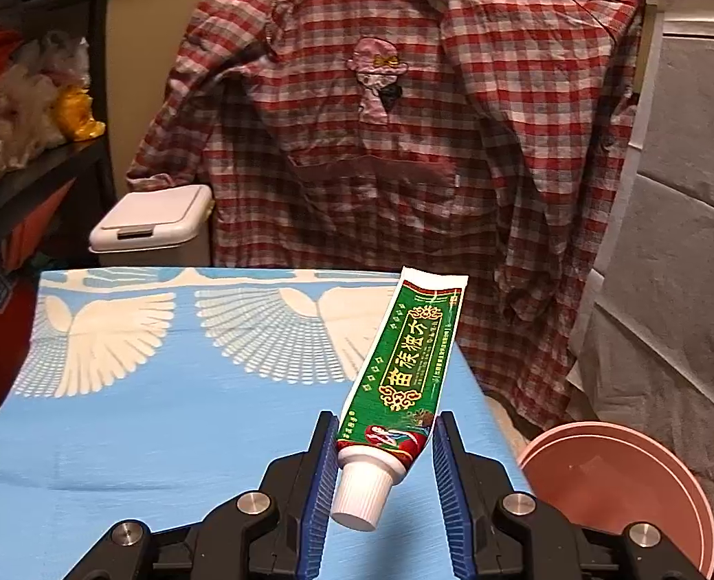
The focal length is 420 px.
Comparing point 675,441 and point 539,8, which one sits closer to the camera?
point 675,441

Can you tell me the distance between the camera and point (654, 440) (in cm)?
40.2

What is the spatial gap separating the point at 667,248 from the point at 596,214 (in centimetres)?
14.4

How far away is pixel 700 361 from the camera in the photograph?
1.147 feet

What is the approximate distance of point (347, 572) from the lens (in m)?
0.228

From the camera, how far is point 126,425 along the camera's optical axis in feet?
1.046

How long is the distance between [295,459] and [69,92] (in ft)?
2.818

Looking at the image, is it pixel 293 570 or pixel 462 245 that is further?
pixel 462 245

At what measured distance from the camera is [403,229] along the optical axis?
0.747 m

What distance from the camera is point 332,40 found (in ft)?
2.136

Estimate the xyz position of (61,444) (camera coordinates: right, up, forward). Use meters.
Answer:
(-0.259, -0.127, 0.283)

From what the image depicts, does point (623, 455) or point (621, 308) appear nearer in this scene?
point (623, 455)

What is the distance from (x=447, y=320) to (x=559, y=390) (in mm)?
572

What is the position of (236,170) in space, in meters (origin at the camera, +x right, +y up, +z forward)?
(-0.239, 0.235, 0.787)

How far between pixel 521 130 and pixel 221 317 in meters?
0.452

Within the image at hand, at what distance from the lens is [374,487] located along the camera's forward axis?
10.5 centimetres

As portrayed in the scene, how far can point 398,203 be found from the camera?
28.57 inches

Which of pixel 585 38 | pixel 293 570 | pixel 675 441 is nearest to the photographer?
pixel 293 570

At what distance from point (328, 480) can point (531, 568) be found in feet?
0.191

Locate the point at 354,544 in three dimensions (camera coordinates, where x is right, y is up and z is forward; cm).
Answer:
(-0.4, -16.9, 24.7)

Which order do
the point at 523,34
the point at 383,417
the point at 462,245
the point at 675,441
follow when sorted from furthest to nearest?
the point at 462,245, the point at 523,34, the point at 675,441, the point at 383,417

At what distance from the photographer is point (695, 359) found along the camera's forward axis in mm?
358
